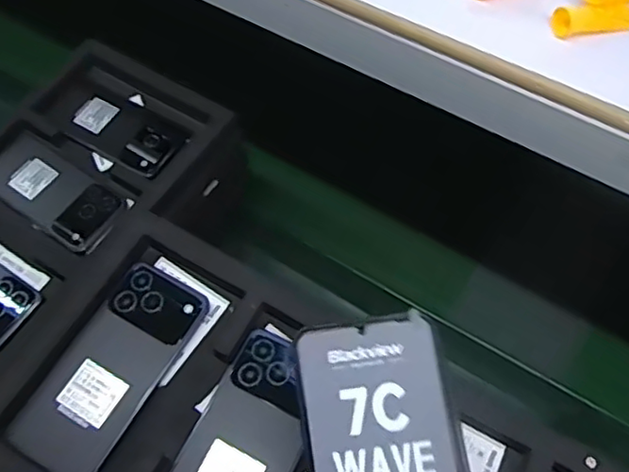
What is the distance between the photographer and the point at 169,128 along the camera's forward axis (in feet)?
2.292

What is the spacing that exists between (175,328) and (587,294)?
61.5 cm

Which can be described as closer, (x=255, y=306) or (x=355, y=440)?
(x=355, y=440)

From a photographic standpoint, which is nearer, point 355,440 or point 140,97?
point 355,440

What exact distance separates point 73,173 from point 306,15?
1.127 ft

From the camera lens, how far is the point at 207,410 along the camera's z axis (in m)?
0.461

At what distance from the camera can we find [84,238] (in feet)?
2.052

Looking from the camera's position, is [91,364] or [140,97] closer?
[91,364]

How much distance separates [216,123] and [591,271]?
0.550 metres

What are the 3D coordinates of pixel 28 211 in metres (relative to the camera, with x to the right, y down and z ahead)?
(-0.300, -0.026, 0.643)

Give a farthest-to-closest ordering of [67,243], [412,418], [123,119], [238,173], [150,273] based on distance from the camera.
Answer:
1. [238,173]
2. [123,119]
3. [67,243]
4. [150,273]
5. [412,418]

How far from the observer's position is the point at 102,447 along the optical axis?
1.461 feet

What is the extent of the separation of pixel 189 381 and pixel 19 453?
0.125 m

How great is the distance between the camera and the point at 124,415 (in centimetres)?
45.6

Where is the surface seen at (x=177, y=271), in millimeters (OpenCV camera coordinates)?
(-117, 29, 528)

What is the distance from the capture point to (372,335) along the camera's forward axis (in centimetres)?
33.7

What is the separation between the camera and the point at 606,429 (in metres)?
0.658

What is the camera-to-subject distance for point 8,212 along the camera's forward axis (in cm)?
64.1

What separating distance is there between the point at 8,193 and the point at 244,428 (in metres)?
0.386

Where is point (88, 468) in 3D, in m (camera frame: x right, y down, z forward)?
(-0.158, 0.161, 0.438)

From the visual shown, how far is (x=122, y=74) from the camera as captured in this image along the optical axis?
77.1cm

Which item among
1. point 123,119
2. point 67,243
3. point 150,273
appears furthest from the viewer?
point 123,119
